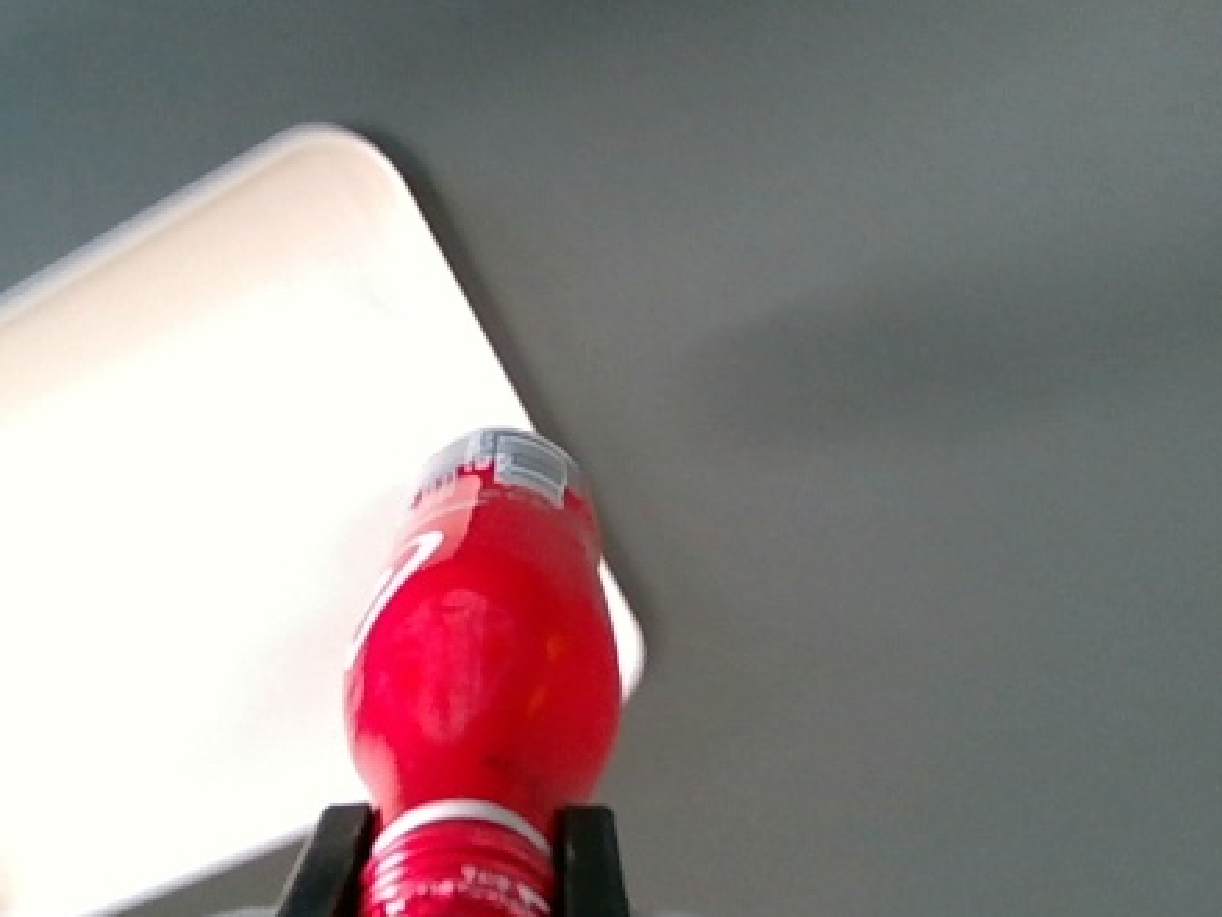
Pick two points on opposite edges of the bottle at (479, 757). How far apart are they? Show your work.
Actual size ≈ 4.0 cm
Edge pixels: (354, 757), (609, 757)
Size in pixels = 609 - 354 = 255 px
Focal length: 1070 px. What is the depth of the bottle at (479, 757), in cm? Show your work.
Depth = focal length · actual size / size in pixels = 1070 · 4.0 / 255 = 16.8 cm
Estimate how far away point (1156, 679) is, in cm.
43.9
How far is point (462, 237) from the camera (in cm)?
40.5
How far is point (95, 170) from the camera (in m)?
0.408
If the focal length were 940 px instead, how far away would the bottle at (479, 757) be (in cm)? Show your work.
Depth = focal length · actual size / size in pixels = 940 · 4.0 / 255 = 14.7 cm
